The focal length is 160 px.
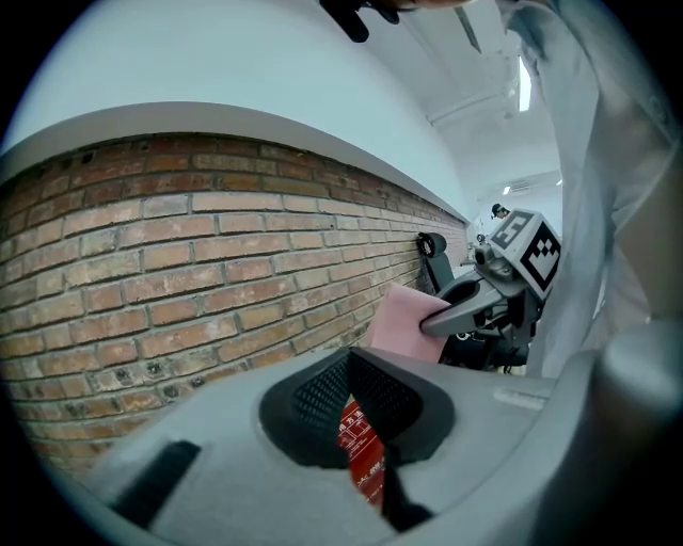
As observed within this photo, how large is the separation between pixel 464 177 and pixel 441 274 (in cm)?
318.0

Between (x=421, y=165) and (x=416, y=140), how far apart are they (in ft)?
0.96

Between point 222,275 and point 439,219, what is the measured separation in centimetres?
174.4

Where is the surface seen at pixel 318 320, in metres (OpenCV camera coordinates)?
(-0.078, 0.153, 0.478)

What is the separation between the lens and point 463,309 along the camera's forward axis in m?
0.16

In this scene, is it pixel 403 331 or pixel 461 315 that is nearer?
pixel 461 315

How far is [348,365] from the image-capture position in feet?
0.33

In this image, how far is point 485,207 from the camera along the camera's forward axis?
3487 mm

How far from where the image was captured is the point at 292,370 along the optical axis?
75 millimetres

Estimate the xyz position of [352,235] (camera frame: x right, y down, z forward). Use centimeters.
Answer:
(3.4, -13.8, 60.8)

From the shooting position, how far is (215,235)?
1.023 feet

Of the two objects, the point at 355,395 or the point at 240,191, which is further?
the point at 240,191

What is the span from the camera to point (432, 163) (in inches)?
43.54

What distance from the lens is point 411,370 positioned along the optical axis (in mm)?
71

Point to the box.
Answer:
(365, 450)

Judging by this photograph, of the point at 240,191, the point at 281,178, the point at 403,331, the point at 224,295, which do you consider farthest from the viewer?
the point at 281,178

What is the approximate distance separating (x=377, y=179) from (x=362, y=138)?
0.30 meters

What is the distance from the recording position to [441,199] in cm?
112.8
